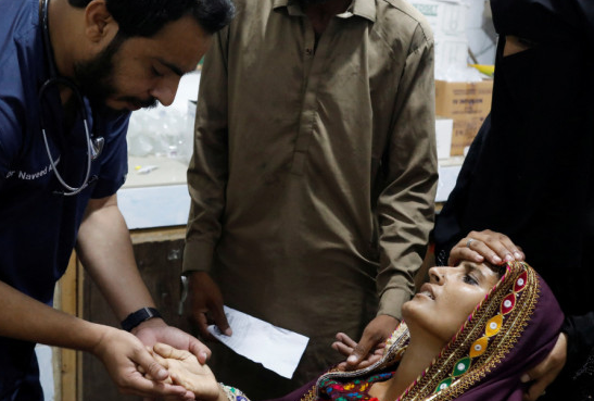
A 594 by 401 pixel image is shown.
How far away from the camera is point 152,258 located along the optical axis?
291 cm

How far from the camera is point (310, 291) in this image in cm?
213

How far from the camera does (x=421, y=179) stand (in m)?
2.04

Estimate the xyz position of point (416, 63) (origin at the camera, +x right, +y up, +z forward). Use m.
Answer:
(0.31, 0.36, 2.00)

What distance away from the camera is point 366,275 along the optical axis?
214 cm

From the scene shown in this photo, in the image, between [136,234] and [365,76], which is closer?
[365,76]

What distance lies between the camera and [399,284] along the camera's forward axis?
1979 millimetres

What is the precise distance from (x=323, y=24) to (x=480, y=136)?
0.52 metres

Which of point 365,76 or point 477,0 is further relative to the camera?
point 477,0

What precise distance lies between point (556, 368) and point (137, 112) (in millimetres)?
2021

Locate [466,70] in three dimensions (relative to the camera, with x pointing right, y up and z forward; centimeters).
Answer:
(86, 66, 393)

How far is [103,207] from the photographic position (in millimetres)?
1878

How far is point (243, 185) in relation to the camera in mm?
2078

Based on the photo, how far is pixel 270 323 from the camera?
7.01ft

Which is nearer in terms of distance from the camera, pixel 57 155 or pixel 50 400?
pixel 57 155

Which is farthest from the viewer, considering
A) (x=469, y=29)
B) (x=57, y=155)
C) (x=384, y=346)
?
(x=469, y=29)

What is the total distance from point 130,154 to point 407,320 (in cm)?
175

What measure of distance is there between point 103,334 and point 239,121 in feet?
2.43

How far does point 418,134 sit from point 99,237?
0.86 metres

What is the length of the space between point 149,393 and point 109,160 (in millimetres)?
533

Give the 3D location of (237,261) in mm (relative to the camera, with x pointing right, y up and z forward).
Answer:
(-168, -171, 2154)

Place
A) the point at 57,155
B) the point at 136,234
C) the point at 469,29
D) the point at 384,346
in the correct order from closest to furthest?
the point at 57,155 → the point at 384,346 → the point at 136,234 → the point at 469,29

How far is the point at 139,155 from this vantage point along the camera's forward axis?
3.21m
